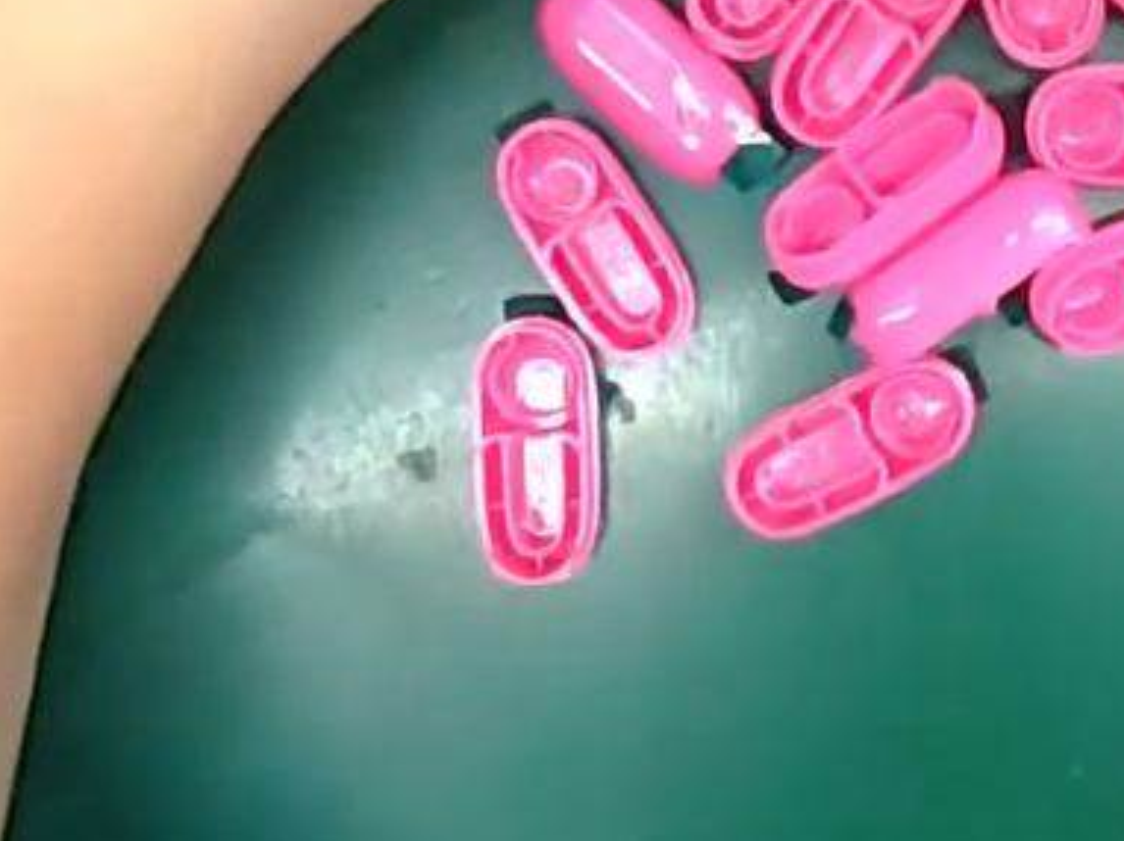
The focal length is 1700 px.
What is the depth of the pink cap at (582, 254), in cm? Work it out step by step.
Opposite edges: (521, 123), (670, 355)
Actual size ≈ 3.6 cm
Size in the image = √((670 - 521)² + (355 - 123)²) = 276 px
Depth = focal length × actual size / size in the image = 1700 × 3.6 / 276 = 22.2 cm
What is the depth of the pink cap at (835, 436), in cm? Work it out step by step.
Opposite edges: (729, 508), (975, 386)
Actual size ≈ 3.6 cm
Size in the image = √((975 - 729)² + (508 - 386)²) = 275 px
Depth = focal length × actual size / size in the image = 1700 × 3.6 / 275 = 22.3 cm
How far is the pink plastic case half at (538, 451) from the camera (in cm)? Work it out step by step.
Opposite edges: (538, 315), (538, 587)
Actual size ≈ 3.6 cm
Size in the image = 587 - 315 = 272 px
Depth = focal length × actual size / size in the image = 1700 × 3.6 / 272 = 22.5 cm
